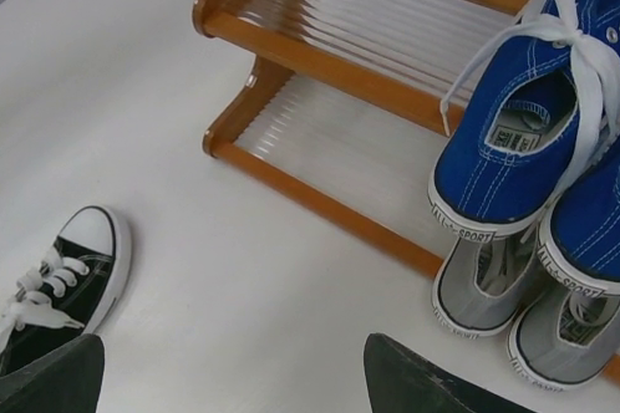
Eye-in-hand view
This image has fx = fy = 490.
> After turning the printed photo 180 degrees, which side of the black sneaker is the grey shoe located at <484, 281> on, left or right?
left
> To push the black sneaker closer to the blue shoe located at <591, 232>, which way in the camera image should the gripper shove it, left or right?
right
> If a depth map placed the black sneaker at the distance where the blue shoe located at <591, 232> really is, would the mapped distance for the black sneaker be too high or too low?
too low
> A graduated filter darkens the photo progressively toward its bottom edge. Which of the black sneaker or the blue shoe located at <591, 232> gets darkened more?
the black sneaker
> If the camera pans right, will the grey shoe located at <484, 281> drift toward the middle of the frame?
yes
